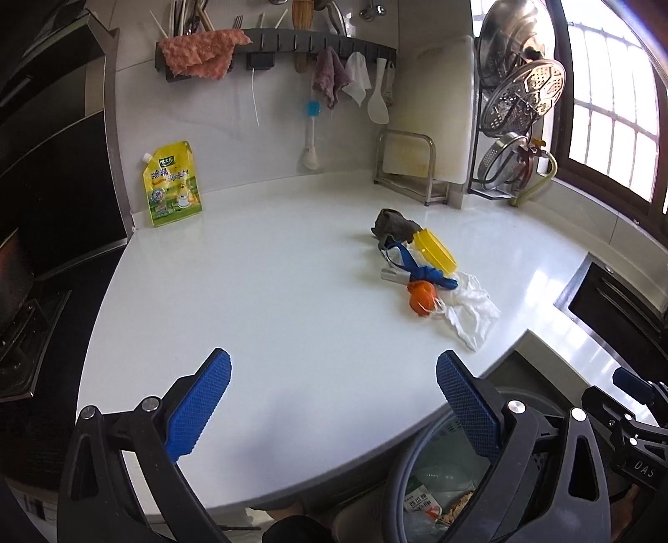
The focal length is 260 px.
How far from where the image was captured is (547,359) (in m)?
0.21

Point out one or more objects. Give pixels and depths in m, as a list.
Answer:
- white crumpled bag (470, 311): 0.241 m
- dark scrap (393, 226): 0.372 m
- orange wrapper (422, 299): 0.255 m
- cutting-board rack (411, 167): 0.575 m
- yellow lid (434, 249): 0.289 m
- blue strap (422, 272): 0.282 m

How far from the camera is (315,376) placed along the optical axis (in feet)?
0.66

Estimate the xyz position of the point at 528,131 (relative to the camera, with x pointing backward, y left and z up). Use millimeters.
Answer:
(-512, -595, 453)

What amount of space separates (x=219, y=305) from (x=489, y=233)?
0.51 metres

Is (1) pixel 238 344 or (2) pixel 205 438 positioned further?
(1) pixel 238 344

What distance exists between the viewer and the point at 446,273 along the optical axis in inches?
11.28

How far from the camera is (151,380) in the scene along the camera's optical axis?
177mm

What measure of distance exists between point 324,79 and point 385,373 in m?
0.56

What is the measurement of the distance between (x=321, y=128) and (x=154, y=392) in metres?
0.65

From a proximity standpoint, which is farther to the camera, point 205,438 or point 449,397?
point 205,438

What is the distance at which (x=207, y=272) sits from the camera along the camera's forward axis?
0.32 m

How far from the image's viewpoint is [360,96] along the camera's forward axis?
19.61 inches

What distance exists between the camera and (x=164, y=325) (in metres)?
0.24

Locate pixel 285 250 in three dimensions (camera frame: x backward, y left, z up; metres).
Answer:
(-0.372, 0.071, 0.042)

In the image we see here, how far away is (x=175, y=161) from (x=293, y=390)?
547 mm

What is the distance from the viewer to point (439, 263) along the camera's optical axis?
0.949 ft

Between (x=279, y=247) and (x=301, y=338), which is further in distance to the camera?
(x=279, y=247)
